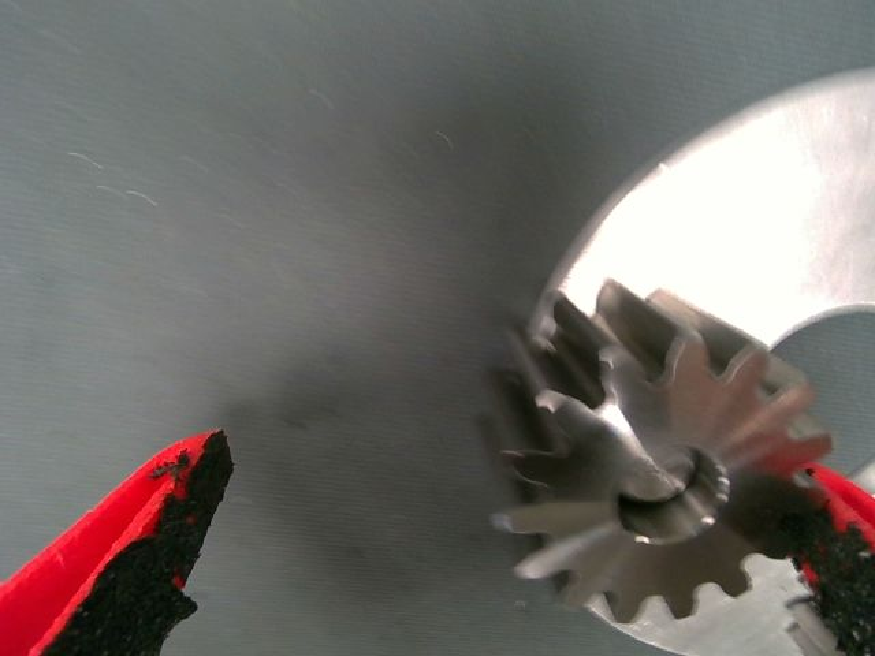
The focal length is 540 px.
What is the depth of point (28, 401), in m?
0.107
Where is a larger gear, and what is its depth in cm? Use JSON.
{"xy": [673, 433], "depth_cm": 7.4}
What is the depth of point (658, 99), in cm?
9.7
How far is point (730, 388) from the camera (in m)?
0.072
